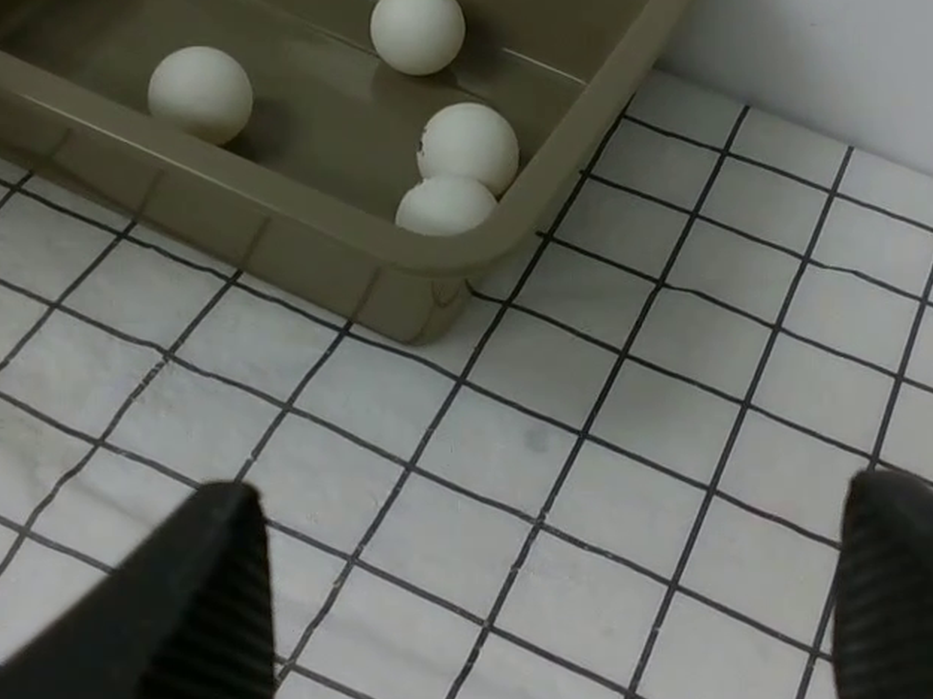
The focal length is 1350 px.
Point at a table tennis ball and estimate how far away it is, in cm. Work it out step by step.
Position in the image: (415, 12)
Opposite edges: (370, 28), (465, 28)
Apparent size = 465 - 370 = 95 px
Real size ≈ 4.0 cm
Depth = focal length * real size / apparent size = 1350 * 4.0 / 95 = 56.8 cm
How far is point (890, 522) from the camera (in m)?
0.104
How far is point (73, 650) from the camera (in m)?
0.086
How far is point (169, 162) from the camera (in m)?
0.421
